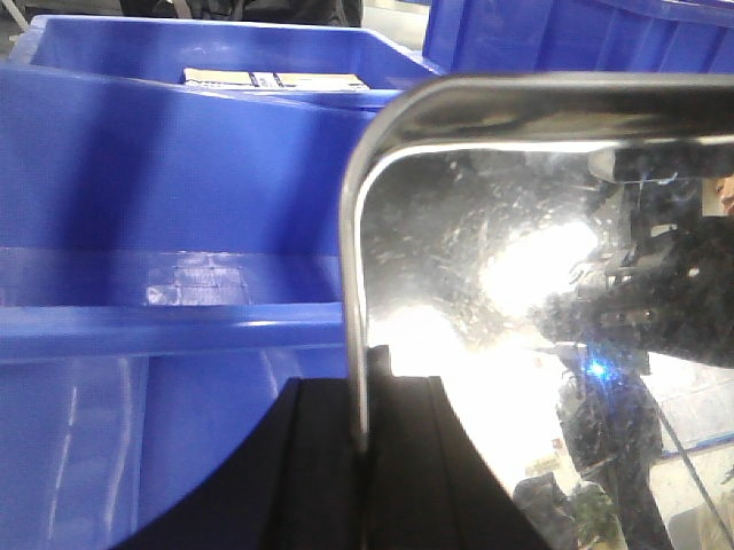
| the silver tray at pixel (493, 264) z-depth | 16.7cm |
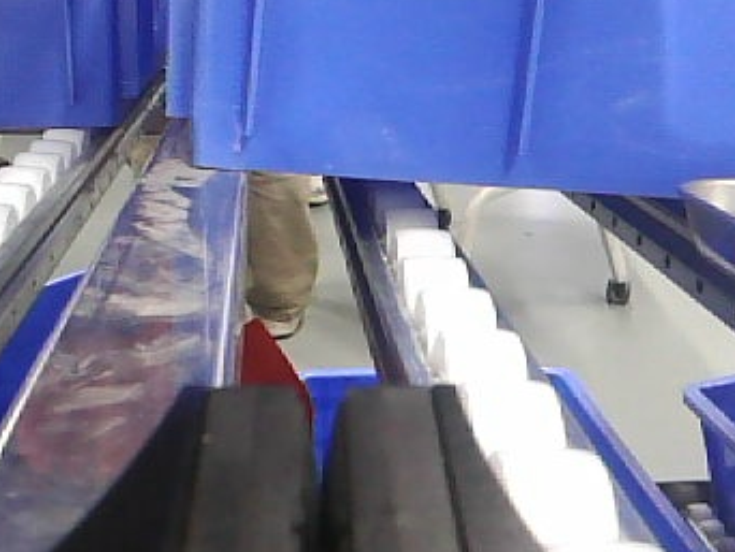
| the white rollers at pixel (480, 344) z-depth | 31.5cm |
